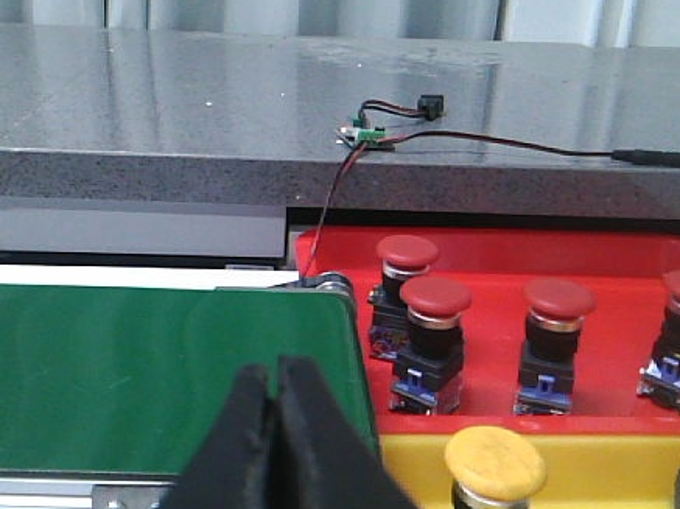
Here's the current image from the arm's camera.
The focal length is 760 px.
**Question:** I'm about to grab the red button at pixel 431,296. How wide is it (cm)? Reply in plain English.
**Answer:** Roughly 3.6 centimeters.

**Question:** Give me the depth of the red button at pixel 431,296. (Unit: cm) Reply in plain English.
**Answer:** I'd say 40.9 centimeters.

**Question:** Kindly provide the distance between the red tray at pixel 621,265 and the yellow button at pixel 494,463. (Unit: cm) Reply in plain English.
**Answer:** I'd say 37.6 centimeters.

